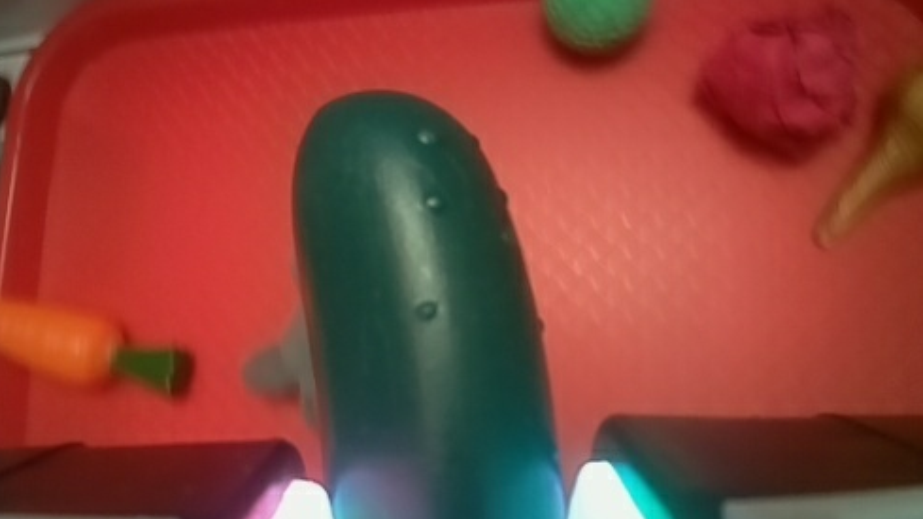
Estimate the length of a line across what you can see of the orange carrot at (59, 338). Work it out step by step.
Actual size ~ 2.8 cm
Edge pixels: (51, 374), (67, 308)
Size in pixels = sqrt((67 - 51)**2 + (374 - 308)**2) = 68 px
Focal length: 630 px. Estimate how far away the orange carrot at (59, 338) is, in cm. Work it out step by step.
Distance = focal length * actual size / size in pixels = 630 * 2.8 / 68 = 25.9 cm
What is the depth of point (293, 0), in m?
0.261
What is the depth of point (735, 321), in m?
0.216
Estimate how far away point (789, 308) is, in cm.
21.3
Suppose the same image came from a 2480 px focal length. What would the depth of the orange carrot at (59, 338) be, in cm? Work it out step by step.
Distance = focal length * actual size / size in pixels = 2480 * 2.8 / 68 = 102.1 cm
